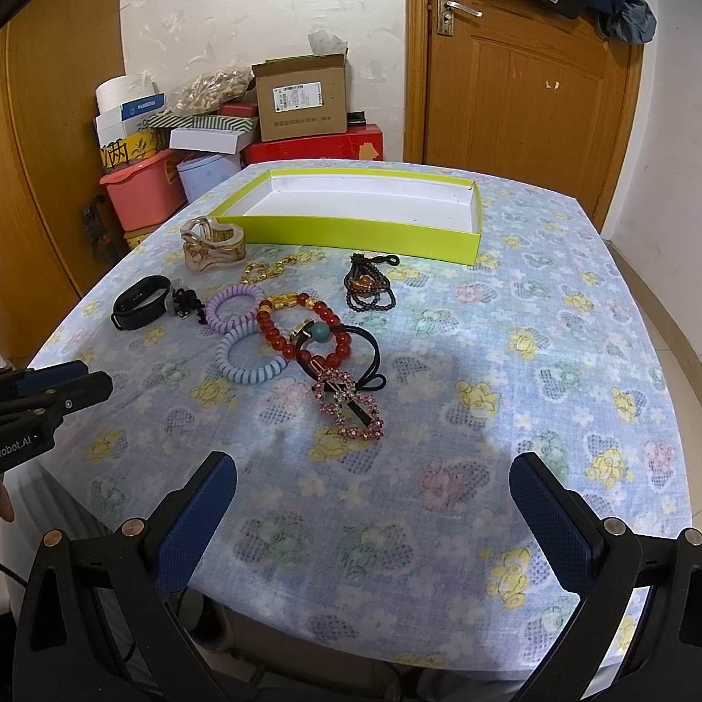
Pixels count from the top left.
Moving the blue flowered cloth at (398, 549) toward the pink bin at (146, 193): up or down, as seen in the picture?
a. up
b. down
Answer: a. up
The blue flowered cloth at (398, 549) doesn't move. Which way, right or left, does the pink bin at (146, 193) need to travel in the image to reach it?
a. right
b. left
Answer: a. right
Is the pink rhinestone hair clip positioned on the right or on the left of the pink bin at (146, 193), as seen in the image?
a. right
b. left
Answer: a. right
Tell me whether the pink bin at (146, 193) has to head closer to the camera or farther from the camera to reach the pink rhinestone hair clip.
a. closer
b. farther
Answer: a. closer
